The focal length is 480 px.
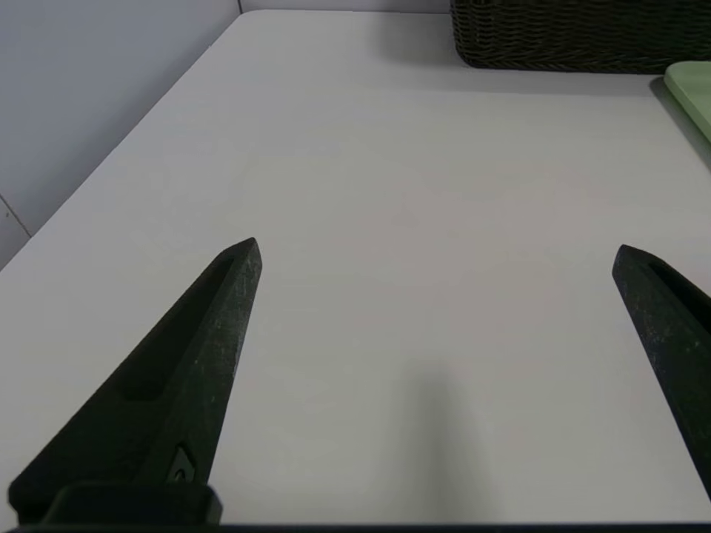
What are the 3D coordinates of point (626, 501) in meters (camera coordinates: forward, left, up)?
(0.159, -0.096, -0.083)

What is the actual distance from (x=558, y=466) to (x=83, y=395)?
0.19m

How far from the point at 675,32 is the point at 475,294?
1.080ft

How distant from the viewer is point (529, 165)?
31.4cm

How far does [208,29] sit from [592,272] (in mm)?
468

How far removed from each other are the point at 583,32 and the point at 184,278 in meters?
0.37

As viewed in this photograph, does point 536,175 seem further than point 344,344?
Yes

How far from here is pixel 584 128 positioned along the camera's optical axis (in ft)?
1.14

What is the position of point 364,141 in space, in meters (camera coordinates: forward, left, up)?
(0.347, -0.007, 0.090)

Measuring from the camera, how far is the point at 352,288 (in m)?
0.24

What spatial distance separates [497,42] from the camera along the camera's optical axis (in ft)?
1.34

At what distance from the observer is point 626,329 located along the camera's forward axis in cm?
21.2

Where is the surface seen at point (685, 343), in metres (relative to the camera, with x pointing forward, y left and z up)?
(0.086, -0.064, -0.015)

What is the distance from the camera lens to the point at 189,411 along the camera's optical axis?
8.0 cm

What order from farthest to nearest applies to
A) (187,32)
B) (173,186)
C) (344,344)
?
(187,32) → (173,186) → (344,344)

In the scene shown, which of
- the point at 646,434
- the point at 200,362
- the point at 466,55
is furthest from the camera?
the point at 466,55

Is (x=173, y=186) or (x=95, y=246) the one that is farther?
(x=173, y=186)

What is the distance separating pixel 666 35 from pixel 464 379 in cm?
37.3

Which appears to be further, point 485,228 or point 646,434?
point 485,228

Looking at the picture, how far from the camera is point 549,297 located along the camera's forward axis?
229 mm

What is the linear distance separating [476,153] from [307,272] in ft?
0.51

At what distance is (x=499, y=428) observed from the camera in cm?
18.3

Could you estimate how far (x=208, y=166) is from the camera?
1.094 ft
